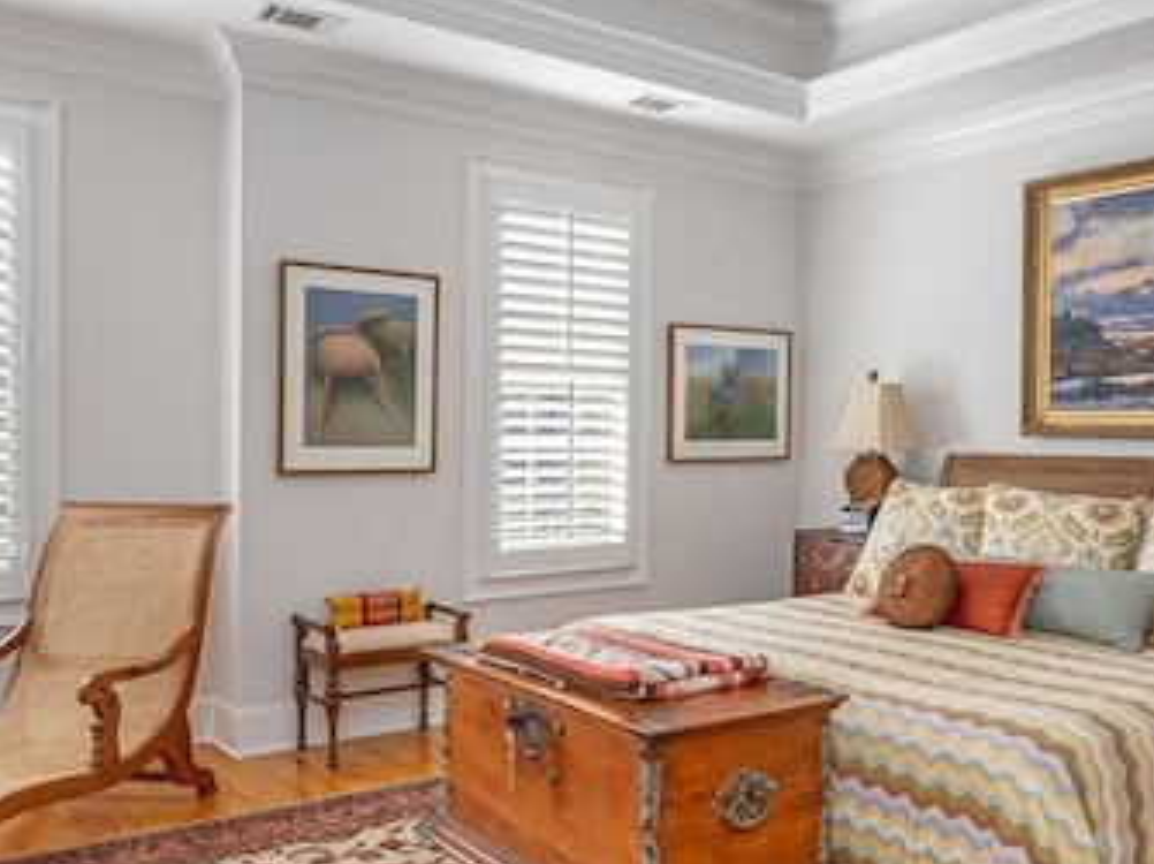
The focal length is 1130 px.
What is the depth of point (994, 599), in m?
3.787
